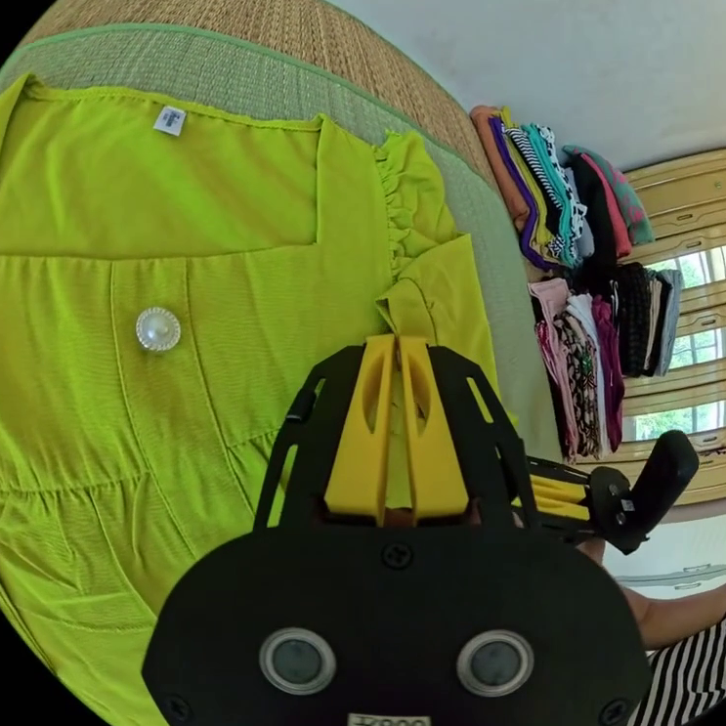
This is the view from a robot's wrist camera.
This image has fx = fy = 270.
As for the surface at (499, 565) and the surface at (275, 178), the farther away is the surface at (275, 178).
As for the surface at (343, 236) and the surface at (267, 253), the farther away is the surface at (343, 236).
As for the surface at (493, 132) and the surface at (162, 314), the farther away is the surface at (493, 132).
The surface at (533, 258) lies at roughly 63.2 centimeters from the camera.
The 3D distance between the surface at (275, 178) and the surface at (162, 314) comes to 11.9 centimeters.
